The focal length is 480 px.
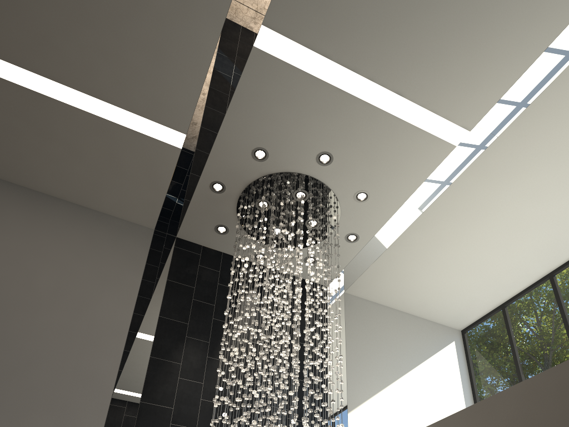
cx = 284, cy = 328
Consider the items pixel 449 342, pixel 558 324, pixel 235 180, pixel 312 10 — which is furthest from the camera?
pixel 449 342

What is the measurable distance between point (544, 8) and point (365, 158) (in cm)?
198

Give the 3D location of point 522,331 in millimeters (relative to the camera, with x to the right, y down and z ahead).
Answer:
(3464, 43, 6972)

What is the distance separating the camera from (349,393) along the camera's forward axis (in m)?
6.48

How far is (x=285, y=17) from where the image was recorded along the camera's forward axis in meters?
4.10

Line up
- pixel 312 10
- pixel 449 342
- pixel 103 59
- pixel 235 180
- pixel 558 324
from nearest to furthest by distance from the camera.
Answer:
pixel 312 10
pixel 103 59
pixel 235 180
pixel 558 324
pixel 449 342

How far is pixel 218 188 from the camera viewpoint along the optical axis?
578cm

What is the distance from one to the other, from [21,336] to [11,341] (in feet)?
0.37

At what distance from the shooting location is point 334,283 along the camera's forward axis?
23.6 ft

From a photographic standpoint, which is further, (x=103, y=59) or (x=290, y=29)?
(x=103, y=59)

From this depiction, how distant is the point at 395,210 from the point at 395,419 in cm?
281

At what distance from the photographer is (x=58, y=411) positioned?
480cm

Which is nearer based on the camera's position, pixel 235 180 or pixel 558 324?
pixel 235 180

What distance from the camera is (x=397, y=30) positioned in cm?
415

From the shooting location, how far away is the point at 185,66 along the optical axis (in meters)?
4.49

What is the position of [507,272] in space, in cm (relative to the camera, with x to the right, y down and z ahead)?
(317, -80, 680)

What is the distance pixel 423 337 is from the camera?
7.66 meters

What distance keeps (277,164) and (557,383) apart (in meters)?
3.59

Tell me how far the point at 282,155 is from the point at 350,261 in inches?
78.1

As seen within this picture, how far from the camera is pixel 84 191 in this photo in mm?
5864

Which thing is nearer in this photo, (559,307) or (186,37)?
(186,37)

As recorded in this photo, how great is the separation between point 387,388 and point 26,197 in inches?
208

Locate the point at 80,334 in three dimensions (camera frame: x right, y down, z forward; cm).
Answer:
(-225, 6, 527)
